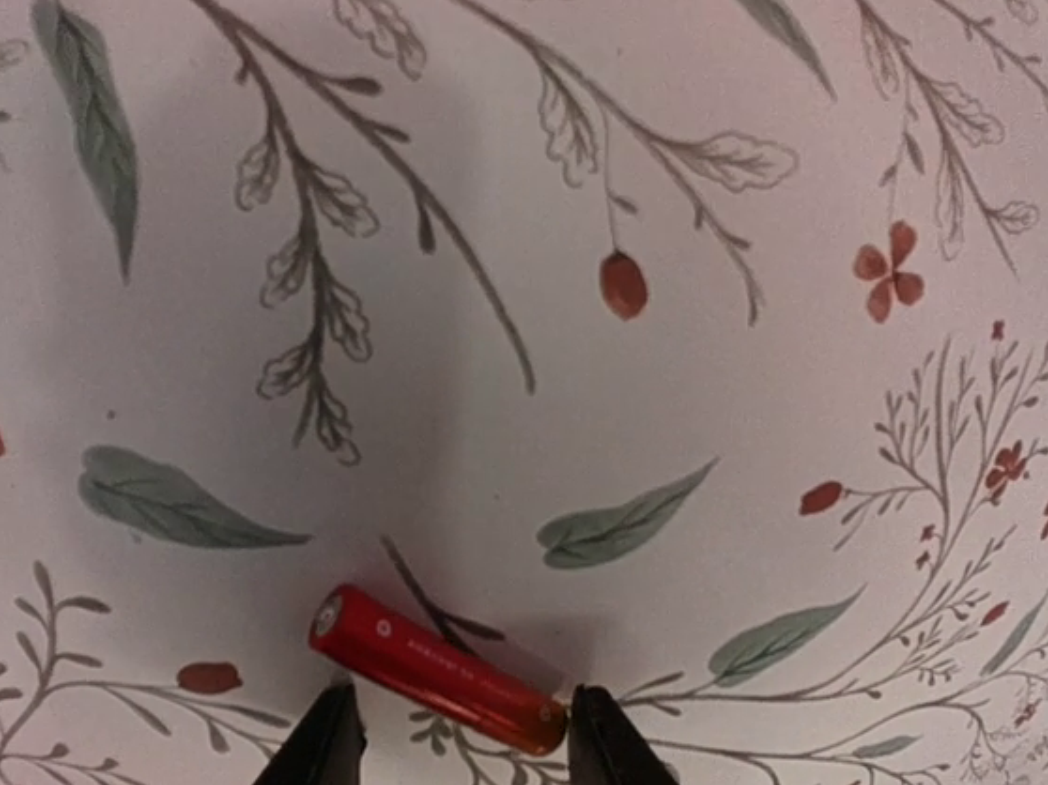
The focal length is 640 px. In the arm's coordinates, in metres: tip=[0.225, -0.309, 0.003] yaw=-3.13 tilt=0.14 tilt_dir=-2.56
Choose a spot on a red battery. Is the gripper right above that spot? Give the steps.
Red battery: at (367, 637)
Where the gripper would land: (466, 720)
Offset right in the picture ≈ -0.014 m
Offset up in the picture ≈ 0.022 m
Picture right, in the arm's axes = (cos(yaw), sin(yaw)) = (cos(-3.13), sin(-3.13)) = (-1.000, -0.012)
Picture up, in the arm's axes = (-sin(yaw), cos(yaw)) = (0.012, -1.000)
Move = offset right × picture right + offset up × picture up = -0.014 × (-1.000, -0.012) + 0.022 × (0.012, -1.000) = (0.014, -0.022) m
New position = tip + move = (0.225, -0.309) + (0.014, -0.022) = (0.239, -0.331) m
Distance to move = √(0.014² + (-0.022)²) = 0.026 m
Lined up (within 0.02 m)? 0.026 ≥ 0.02, so no
